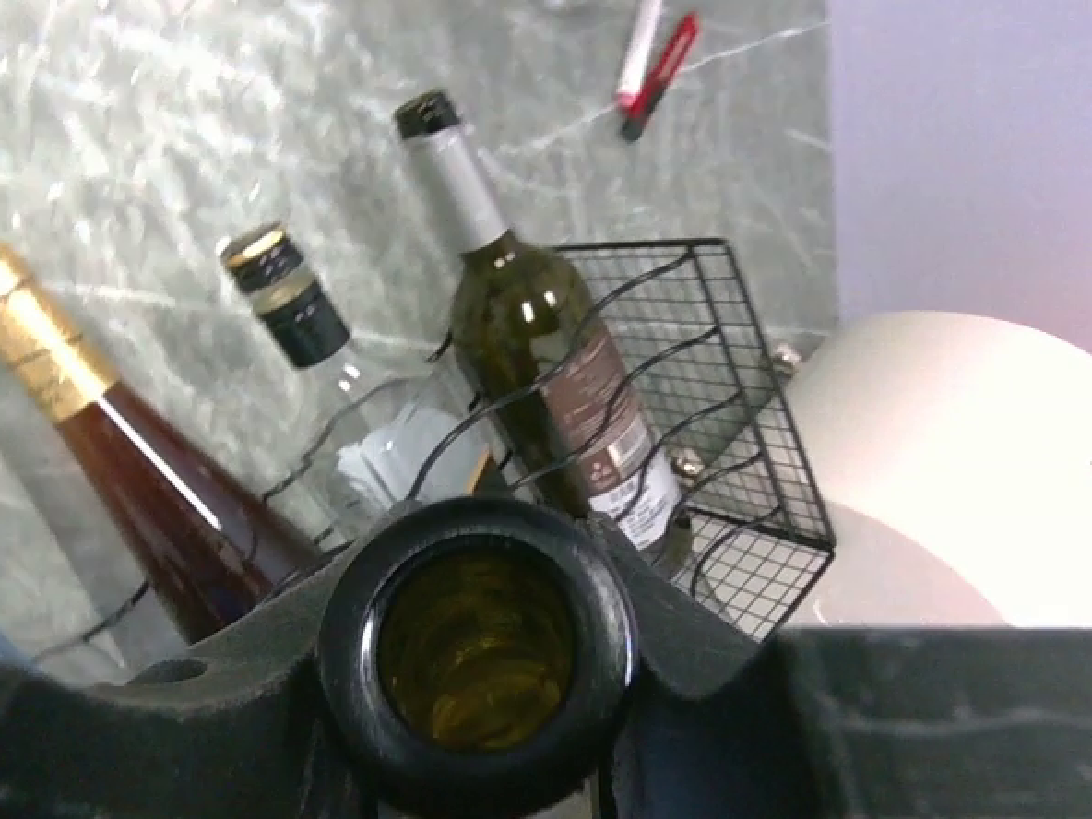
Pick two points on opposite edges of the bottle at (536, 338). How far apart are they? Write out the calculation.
Physical span ≈ 7.1 cm
Opposite edges: (465, 373), (591, 312)
Apparent span = √((591 − 465)² + (373 − 312)²) = 140 px
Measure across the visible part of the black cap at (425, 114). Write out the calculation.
Physical span ≈ 2.6 cm
Opposite edges: (395, 123), (452, 106)
Apparent span = √((452 − 395)² + (123 − 106)²) = 59 px
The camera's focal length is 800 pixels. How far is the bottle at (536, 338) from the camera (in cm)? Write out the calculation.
Distance = focal length × physical span / apparent span = 800 × 7.1 / 140 = 40.6 cm
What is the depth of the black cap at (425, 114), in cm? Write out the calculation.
Distance = focal length × physical span / apparent span = 800 × 2.6 / 59 = 35.3 cm
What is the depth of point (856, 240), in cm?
63.9
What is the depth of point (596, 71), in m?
0.473
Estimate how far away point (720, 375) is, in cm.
58.4
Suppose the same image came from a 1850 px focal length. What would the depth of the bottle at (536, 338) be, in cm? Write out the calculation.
Distance = focal length × physical span / apparent span = 1850 × 7.1 / 140 = 93.8 cm
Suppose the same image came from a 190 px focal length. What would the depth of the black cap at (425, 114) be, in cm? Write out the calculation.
Distance = focal length × physical span / apparent span = 190 × 2.6 / 59 = 8.4 cm
